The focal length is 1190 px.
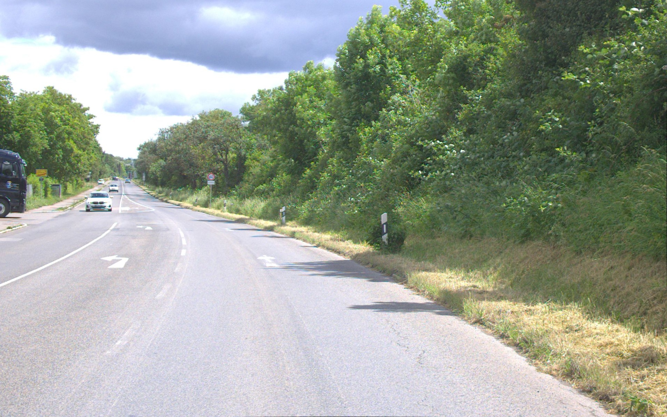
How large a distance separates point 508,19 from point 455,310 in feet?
66.0

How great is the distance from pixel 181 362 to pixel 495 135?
20031mm

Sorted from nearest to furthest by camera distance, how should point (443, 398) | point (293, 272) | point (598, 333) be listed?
point (443, 398), point (598, 333), point (293, 272)

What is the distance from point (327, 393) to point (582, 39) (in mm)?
15453

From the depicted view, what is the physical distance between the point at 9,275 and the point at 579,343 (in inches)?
531

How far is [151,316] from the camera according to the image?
1425cm

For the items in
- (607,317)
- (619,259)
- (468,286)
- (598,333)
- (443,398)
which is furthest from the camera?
(468,286)

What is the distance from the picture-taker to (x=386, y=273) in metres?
21.7

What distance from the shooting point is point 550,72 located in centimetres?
2415

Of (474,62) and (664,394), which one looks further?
(474,62)

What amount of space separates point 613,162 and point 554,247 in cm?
176

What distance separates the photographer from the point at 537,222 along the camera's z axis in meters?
19.4

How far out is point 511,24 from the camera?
27.9 meters

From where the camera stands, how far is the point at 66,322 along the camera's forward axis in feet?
44.4

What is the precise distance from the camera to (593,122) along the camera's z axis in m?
20.1

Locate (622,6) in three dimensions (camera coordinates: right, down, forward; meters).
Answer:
(5.44, -3.67, 22.21)

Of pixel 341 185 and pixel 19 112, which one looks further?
pixel 19 112

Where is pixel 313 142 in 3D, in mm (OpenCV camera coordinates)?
(-988, -3407, 66727)

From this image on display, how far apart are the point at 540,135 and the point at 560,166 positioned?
2.55 m

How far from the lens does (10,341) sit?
1180 cm

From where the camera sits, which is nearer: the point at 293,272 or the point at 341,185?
the point at 293,272

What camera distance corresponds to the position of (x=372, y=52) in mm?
52581

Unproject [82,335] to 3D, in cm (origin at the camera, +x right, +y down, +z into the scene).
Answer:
(-257, 134, 1230)
